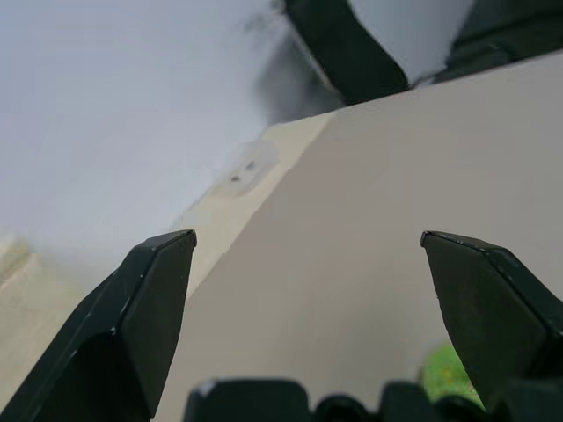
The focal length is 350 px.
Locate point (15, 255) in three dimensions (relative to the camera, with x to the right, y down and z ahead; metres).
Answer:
(-0.240, 0.039, 0.308)

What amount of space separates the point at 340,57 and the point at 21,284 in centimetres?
86.4

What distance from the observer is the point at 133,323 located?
62mm

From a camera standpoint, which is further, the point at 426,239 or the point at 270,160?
the point at 270,160

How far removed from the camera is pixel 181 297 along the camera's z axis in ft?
0.291

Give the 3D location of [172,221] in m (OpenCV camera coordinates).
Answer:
(-0.206, 0.016, 0.651)

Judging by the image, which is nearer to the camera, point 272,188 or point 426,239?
point 426,239

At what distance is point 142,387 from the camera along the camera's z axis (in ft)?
0.213

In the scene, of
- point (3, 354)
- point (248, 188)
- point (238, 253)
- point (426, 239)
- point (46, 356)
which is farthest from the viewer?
point (248, 188)

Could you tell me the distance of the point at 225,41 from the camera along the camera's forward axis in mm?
797

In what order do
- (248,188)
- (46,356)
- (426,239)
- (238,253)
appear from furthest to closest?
(248,188), (238,253), (426,239), (46,356)

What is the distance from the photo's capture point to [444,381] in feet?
0.704

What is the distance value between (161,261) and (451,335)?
7.4 cm

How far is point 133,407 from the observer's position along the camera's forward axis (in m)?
0.066

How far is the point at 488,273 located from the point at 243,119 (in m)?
0.770

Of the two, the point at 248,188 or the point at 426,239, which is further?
the point at 248,188

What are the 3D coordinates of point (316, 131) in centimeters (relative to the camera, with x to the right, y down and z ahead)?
(6.8, -16.5, 70.8)

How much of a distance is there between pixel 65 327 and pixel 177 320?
0.028 metres

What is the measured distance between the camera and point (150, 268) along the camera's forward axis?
0.232 feet

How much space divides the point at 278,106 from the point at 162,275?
33.31 inches

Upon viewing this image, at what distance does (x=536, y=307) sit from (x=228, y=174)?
71.0 centimetres

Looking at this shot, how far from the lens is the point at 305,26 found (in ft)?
2.774

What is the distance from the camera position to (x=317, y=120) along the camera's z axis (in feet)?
2.475
